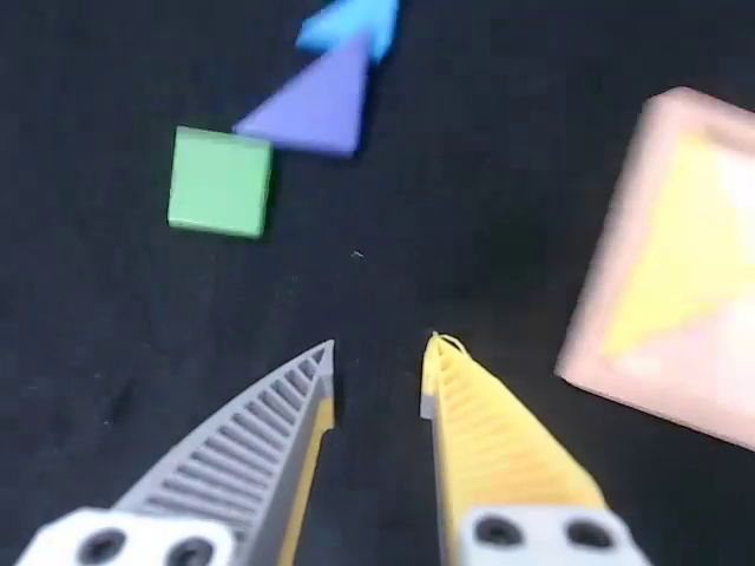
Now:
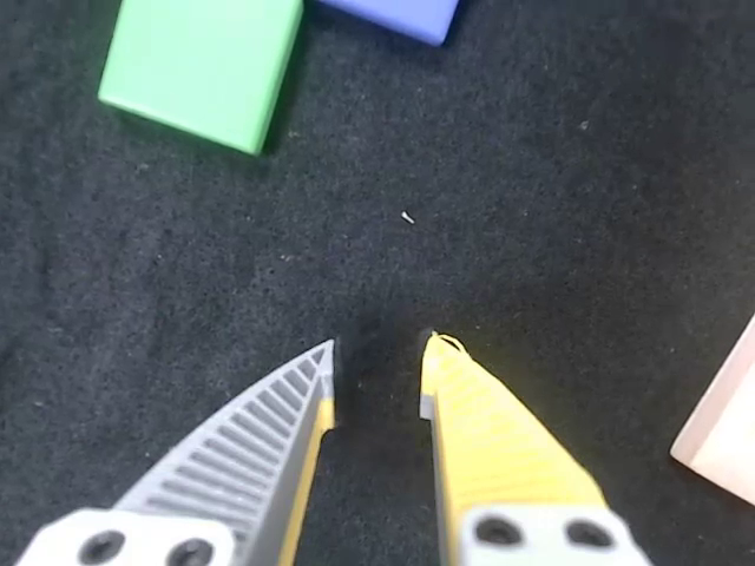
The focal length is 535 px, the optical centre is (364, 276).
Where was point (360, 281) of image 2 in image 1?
[335, 299]
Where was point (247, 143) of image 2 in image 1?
[253, 230]
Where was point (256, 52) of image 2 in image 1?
[250, 183]
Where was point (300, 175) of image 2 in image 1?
[288, 244]
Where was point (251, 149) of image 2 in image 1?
[257, 233]
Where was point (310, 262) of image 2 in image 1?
[303, 293]
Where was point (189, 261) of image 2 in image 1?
[233, 305]
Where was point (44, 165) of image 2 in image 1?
[144, 266]
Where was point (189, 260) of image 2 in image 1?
[233, 305]
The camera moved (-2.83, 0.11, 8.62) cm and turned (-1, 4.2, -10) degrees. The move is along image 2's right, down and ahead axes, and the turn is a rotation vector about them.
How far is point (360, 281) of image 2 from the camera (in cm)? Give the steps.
In image 1: (335, 299)
Lens distortion: small
Corrected for the turn = (335, 299) rotated by (1, -4.2, 10) degrees = (293, 281)
Parallax in x = 293 - 360 = -67 px
Pixels from centre = 293 - 364 = -71 px
Depth = (focal length * move right - pixels from centre * move ahead) / parallax = (535 * (-2.83) - (-71) * 8.62) / (-67) = (-1514.05 - (-612.02)) / (-67) = -902.03 / (-67) = 13.5 cm
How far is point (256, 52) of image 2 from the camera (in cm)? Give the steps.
In image 1: (250, 183)
Lens distortion: small
Corrected for the turn = (250, 183) rotated by (1, -4.2, 10) degrees = (227, 149)
Parallax in y = 149 - 52 = 97 px
Pixels from centre = 149 - 276 = -127 px
Depth = (focal length * move down - pixels from centre * move ahead) / parallax = (535 * 0.11 - (-127) * 8.62) / 97 = (58.85 - (-1094.74)) / 97 = 1153.59 / 97 = 11.9 cm
